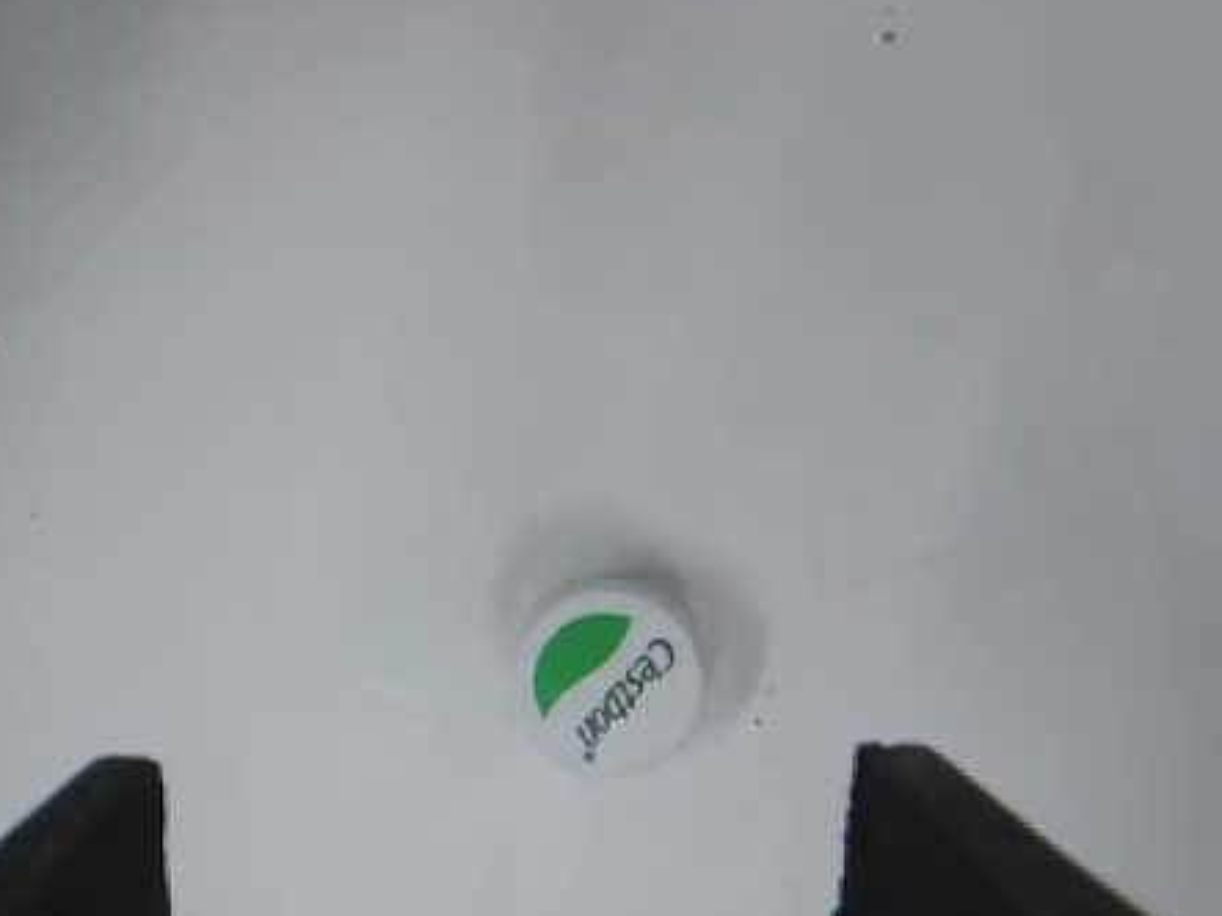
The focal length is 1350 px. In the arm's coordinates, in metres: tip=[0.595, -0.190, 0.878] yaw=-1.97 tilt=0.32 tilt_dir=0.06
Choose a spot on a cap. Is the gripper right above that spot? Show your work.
Cap: pixel (608, 682)
Where the gripper would land: (579, 659)
Error right in the image ≈ 0.005 m
Error up in the image ≈ -0.003 m
Image right, in the arm's axes = (cos(yaw), sin(yaw)) = (cos(-1.97), sin(-1.97)) = (-0.389, -0.921)
Image up, in the arm's axes = (-sin(yaw), cos(yaw)) = (0.921, -0.389)
Move = error right × image right + error up × image up = 0.005 × (-0.389, -0.921) + (-0.003) × (0.921, -0.389) = (-0.005, -0.003) m
New position = tip + move = (0.595, -0.190) + (-0.005, -0.003) = (0.590, -0.193) m
Distance to move = √((-0.005)² + (-0.003)²) = 0.006 m
Lined up (within 0.02 m)? 0.006 < 0.02, so yes
